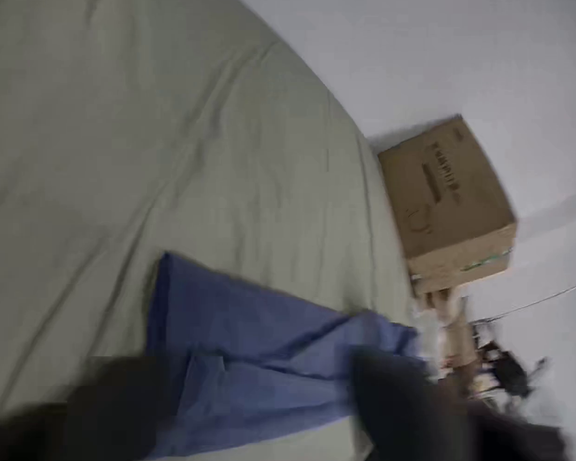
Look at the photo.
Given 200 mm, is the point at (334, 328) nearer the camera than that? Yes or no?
no
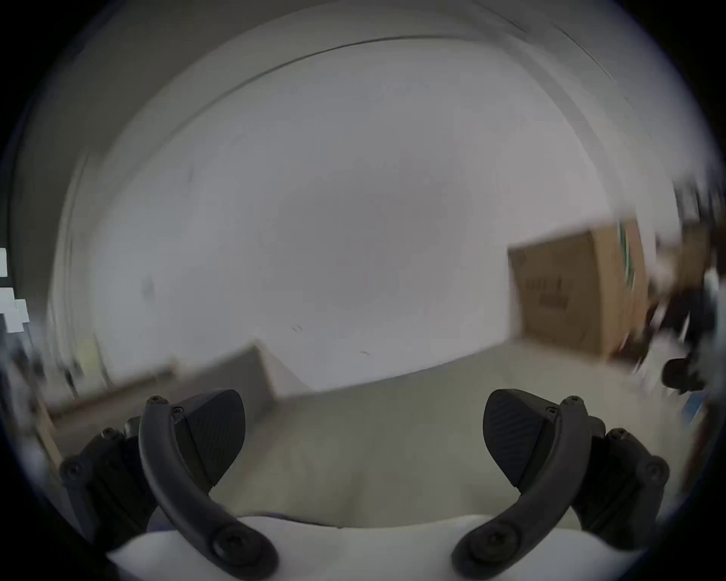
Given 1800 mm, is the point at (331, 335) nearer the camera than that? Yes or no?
yes
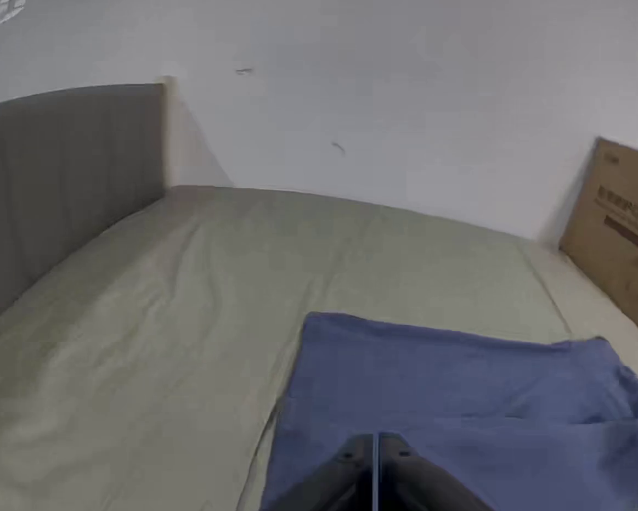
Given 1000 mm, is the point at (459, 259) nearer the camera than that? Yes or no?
yes
